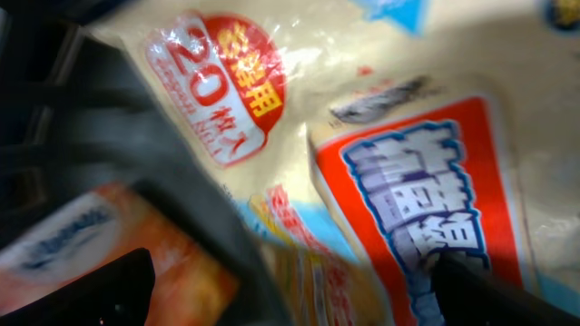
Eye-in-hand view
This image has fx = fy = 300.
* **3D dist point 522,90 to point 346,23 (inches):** 1.6
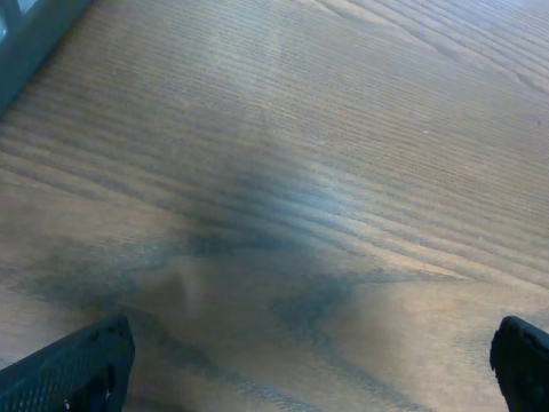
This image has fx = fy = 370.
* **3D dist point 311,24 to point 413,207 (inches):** 5.7
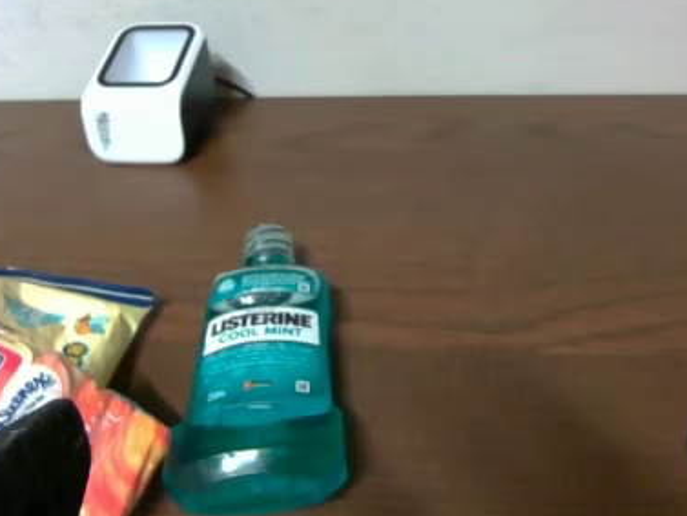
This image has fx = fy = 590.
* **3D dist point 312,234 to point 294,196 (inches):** 2.2
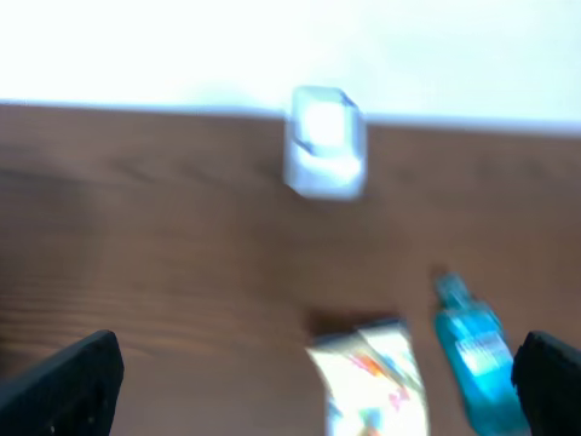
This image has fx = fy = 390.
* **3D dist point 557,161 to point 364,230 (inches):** 15.1
